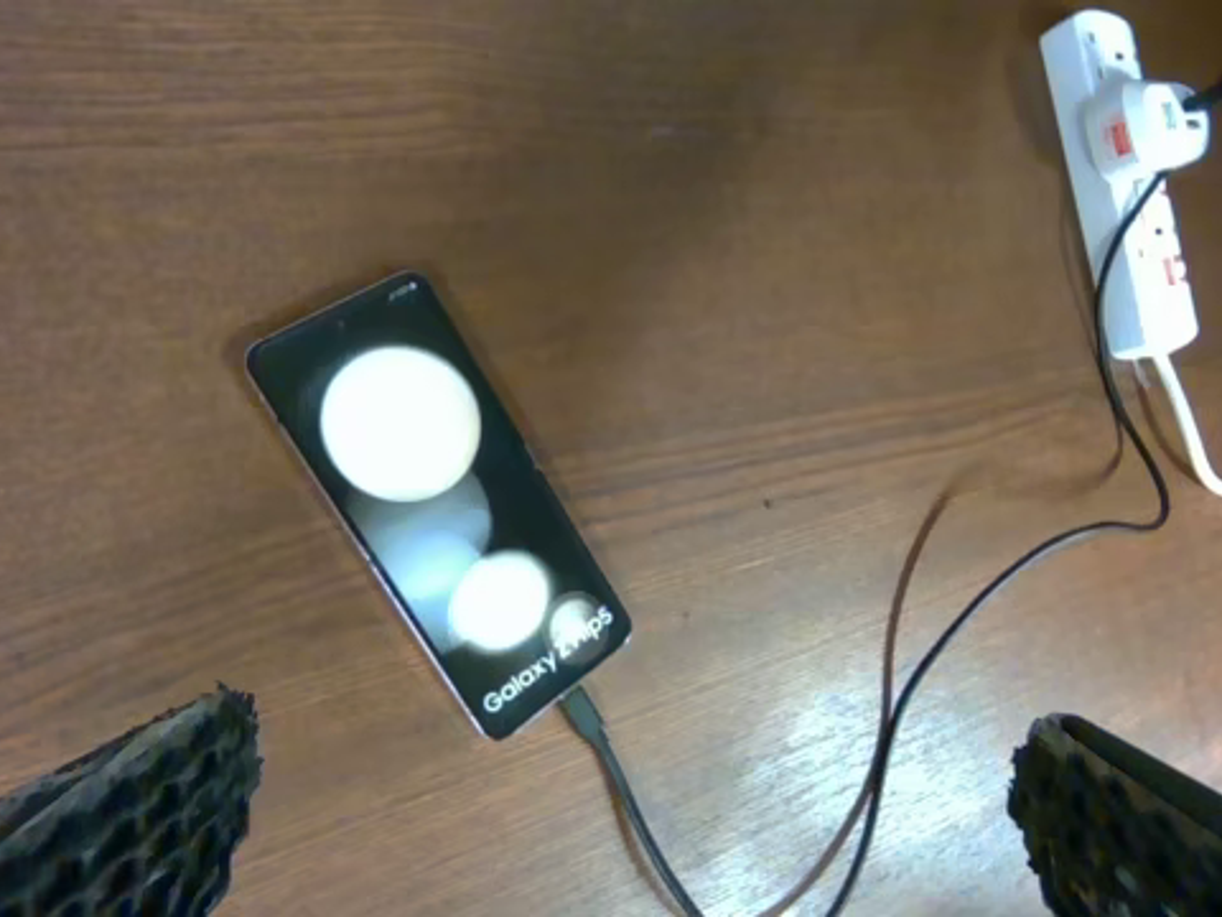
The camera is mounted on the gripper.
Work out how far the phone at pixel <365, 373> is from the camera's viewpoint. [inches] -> ~11.5 in
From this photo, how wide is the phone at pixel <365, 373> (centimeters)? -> ~7.0 cm
